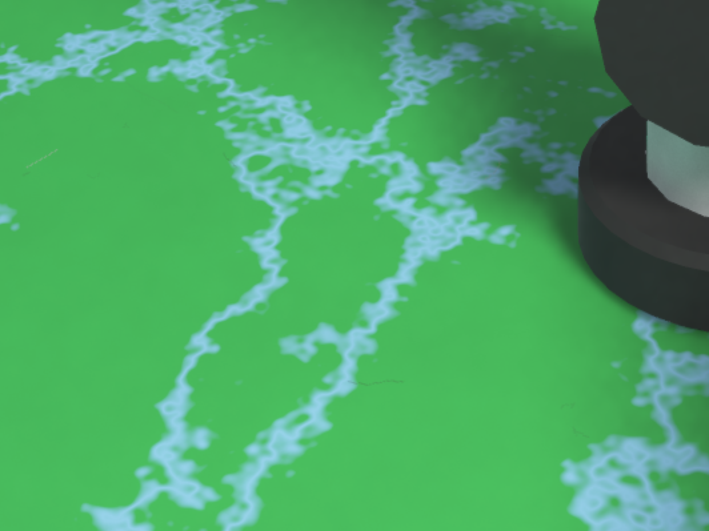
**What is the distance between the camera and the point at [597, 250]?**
23.2 inches

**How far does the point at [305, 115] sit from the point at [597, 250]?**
6.6 inches

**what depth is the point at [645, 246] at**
22.2 inches

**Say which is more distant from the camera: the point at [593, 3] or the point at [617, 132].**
the point at [593, 3]

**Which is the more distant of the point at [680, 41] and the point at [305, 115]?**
the point at [305, 115]

